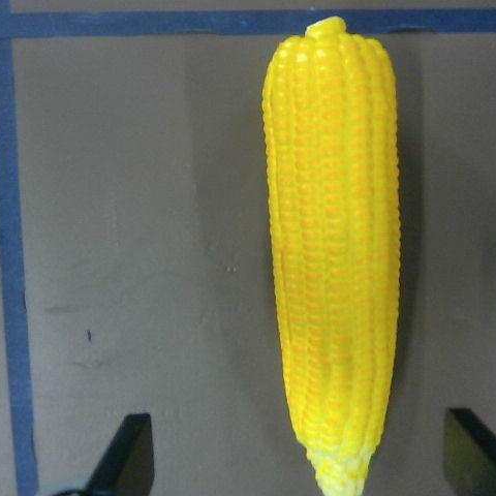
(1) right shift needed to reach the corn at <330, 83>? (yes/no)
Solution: Yes.
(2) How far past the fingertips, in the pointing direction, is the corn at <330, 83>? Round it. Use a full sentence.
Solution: The gripper's remaining advance to be level with the corn at <330, 83> is 1 centimeter.
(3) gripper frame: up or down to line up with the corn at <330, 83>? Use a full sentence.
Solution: To aim directly at the corn at <330, 83>, the end effector must shift, in its own frame, up.
